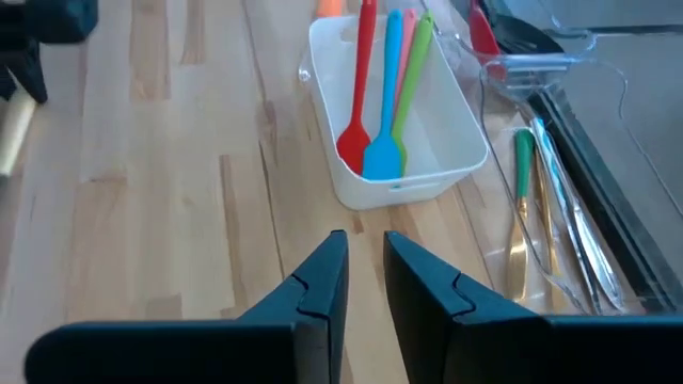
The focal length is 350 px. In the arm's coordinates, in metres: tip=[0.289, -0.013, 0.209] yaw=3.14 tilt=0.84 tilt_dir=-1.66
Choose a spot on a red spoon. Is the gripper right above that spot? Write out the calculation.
Red spoon: pixel (354, 139)
Where the gripper would land: (328, 324)
Error right in the image ≈ 0.023 m
Error up in the image ≈ 0.176 m
Image right, in the arm's axes = (cos(yaw), sin(yaw)) = (cos(3.14), sin(3.14)) = (-1.000, 0.002)
Image up, in the arm's axes = (-sin(yaw), cos(yaw)) = (-0.002, -1.000)
Move = error right × image right + error up × image up = 0.023 × (-1.000, 0.002) + 0.176 × (-0.002, -1.000) = (-0.023, -0.176) m
Target = tip + move = (0.289, -0.013) + (-0.023, -0.176) = (0.266, -0.189) m
Distance to move = √((-0.023)² + (-0.176)²) = 0.177 m
Lined up (within 0.02 m)? 0.177 ≥ 0.02, so no
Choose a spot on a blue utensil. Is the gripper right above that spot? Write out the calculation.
Blue utensil: pixel (382, 154)
Where the gripper would land: (328, 324)
Error right in the image ≈ 0.051 m
Error up in the image ≈ 0.159 m
Image right, in the arm's axes = (cos(yaw), sin(yaw)) = (cos(3.14), sin(3.14)) = (-1.000, 0.002)
Image up, in the arm's axes = (-sin(yaw), cos(yaw)) = (-0.002, -1.000)
Move = error right × image right + error up × image up = 0.051 × (-1.000, 0.002) + 0.159 × (-0.002, -1.000) = (-0.051, -0.159) m
Target = tip + move = (0.289, -0.013) + (-0.051, -0.159) = (0.238, -0.172) m
Distance to move = √((-0.051)² + (-0.159)²) = 0.167 m
Lined up (within 0.02 m)? 0.167 ≥ 0.02, so no
